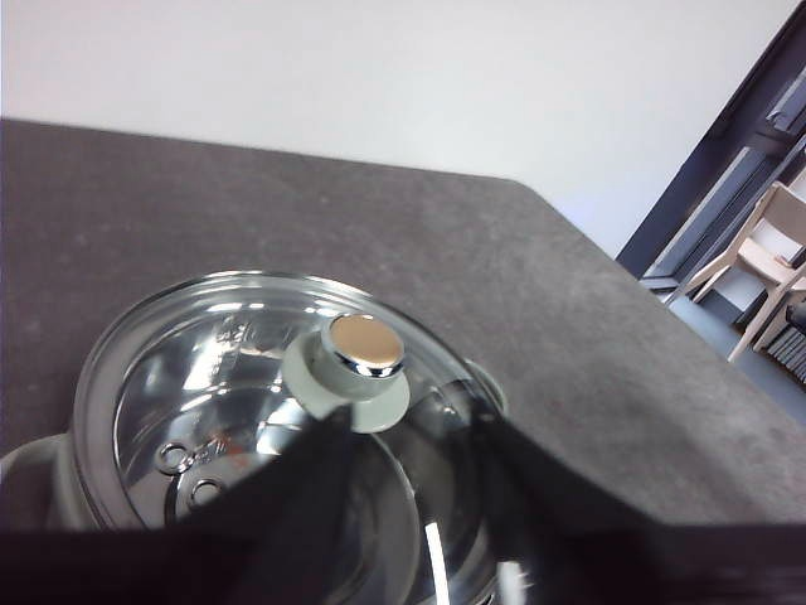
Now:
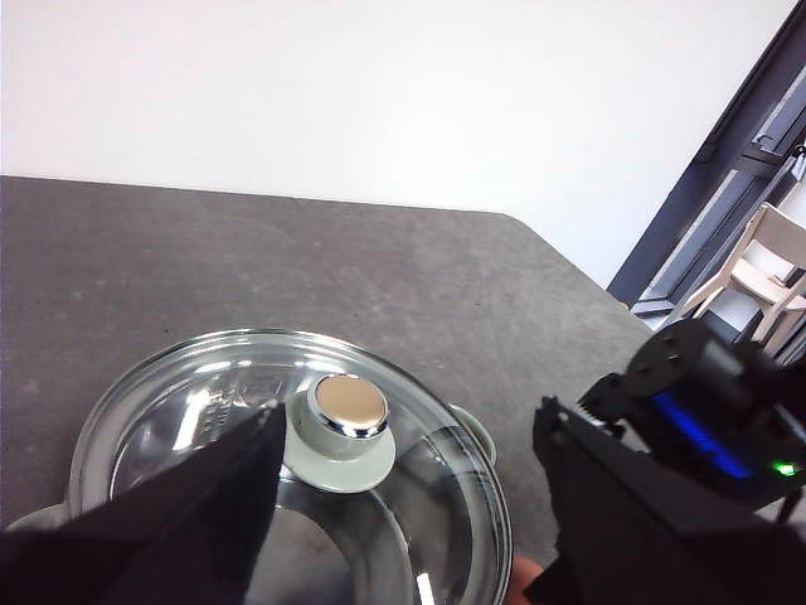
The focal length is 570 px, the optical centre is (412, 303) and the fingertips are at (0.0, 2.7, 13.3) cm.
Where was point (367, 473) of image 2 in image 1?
[379, 415]
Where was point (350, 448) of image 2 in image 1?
[364, 387]
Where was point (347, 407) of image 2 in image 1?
[362, 346]
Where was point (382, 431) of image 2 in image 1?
[396, 373]
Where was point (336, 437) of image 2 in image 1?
[350, 376]
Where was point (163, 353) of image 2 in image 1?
[169, 290]
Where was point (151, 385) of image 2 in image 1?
[159, 321]
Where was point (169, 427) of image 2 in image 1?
[178, 367]
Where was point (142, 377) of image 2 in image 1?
[149, 312]
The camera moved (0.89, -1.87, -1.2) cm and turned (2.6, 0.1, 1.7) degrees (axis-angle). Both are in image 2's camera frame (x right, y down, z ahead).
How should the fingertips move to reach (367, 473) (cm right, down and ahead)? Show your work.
Match in image 1: (379, 415)
Lens distortion: small
Without the rotation = (379, 415) rotated by (-2.6, -0.1, -1.7) degrees = (381, 443)
Shift in y = 443 - 473 = -30 px
Pixels from centre = 443 - 303 = 140 px
Depth = (focal length · move down - pixels from centre · move ahead) / shift = (570 · (-1.87) - 140 · (-1.2)) / (-30) = (-1065.9 - (-168)) / (-30) = -897.9 / (-30) = 29.9 cm
Right of the camera = (x - centre x) · depth / focal length = (367 - 412) · 29.9 / 570 = -2.4 cm
Down from the camera = (y - centre y) · depth / focal length = (473 - 303) · 29.9 / 570 = 8.9 cm
Offset = (right, down, depth) - fingertips = (-2.4, 8.9, 29.9) - (0.0, 2.7, 13.3) = (-2.4, 6.2, 16.6) cm
Between the fingers? no
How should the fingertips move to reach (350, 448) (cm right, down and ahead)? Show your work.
Match in image 1: (364, 387)
Lens distortion: small
Without the rotation = (364, 387) rotated by (-2.6, -0.1, -1.7) degrees = (366, 415)
Shift in y = 415 - 448 = -33 px
Pixels from centre = 415 - 303 = 112 px
Depth = (focal length · move down - pixels from centre · move ahead) / shift = (570 · (-1.87) - 112 · (-1.2)) / (-33) = (-1065.9 - (-134.4)) / (-33) = -931.5 / (-33) = 28.2 cm
Right of the camera = (x - centre x) · depth / focal length = (350 - 412) · 28.2 / 570 = -3.1 cm
Down from the camera = (y - centre y) · depth / focal length = (448 - 303) · 28.2 / 570 = 7.2 cm
Offset = (right, down, depth) - fingertips = (-3.1, 7.2, 28.2) - (0.0, 2.7, 13.3) = (-3.1, 4.5, 14.9) cm
Between the fingers? no
